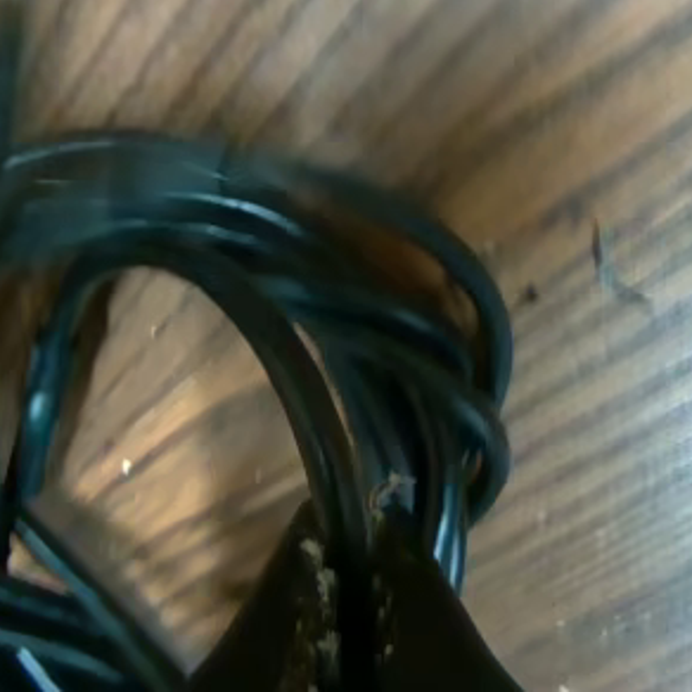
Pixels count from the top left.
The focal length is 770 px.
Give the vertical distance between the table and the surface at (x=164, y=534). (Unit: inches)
0.0 in.
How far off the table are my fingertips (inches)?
1.2 in.
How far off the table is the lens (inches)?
4.2 in.
